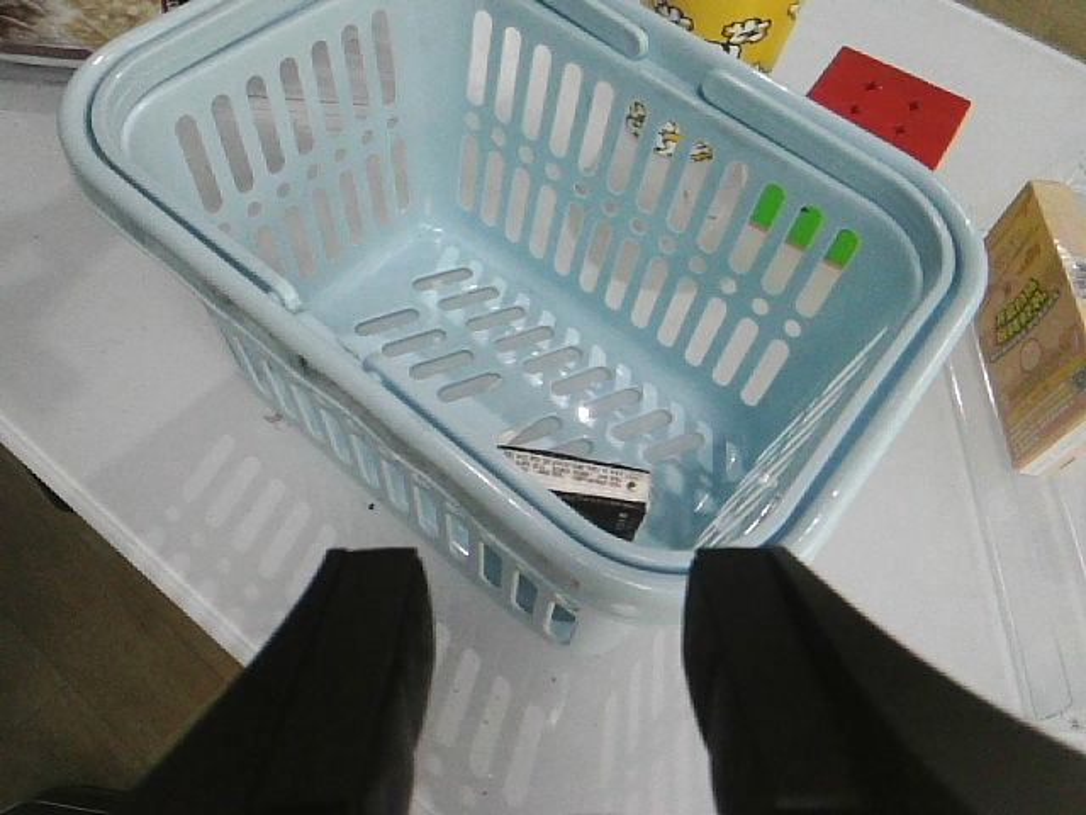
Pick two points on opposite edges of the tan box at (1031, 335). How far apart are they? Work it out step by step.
Actual span ≈ 17.0 cm
Edge pixels: (1031, 182), (1031, 472)
Apparent span = 472 − 182 = 290 px
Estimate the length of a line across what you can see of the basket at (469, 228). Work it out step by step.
Actual span ≈ 25.6 cm
Edge pixels: (326, 449), (686, 35)
Apparent span = √((686 − 326)² + (449 − 35)²) = 549 px
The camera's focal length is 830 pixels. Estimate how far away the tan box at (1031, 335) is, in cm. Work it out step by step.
Distance = focal length × actual span / apparent span = 830 × 17.0 / 290 = 48.7 cm
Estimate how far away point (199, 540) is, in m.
0.416
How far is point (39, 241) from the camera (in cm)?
50.1
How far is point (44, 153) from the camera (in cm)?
53.8
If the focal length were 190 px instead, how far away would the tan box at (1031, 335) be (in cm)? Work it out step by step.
Distance = focal length × actual span / apparent span = 190 × 17.0 / 290 = 11.1 cm
